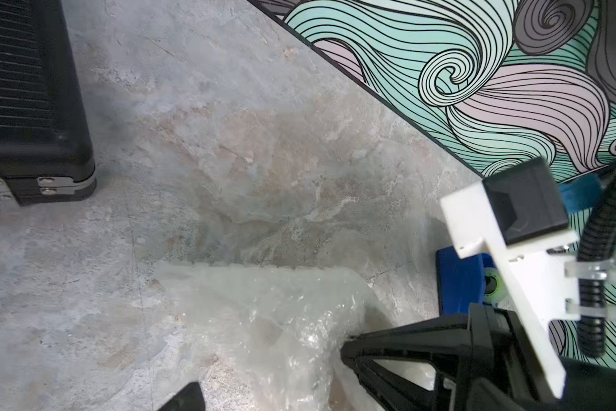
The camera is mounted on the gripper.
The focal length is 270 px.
left/right + up/down from the gripper axis to the black case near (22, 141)
Report lengths in centimetres.
Answer:
Go 16 centimeters left and 6 centimeters up.
Along the approach direction, how far must the gripper still advance to reach the black case (centimetres)?
Answer:
Close to 8 centimeters.
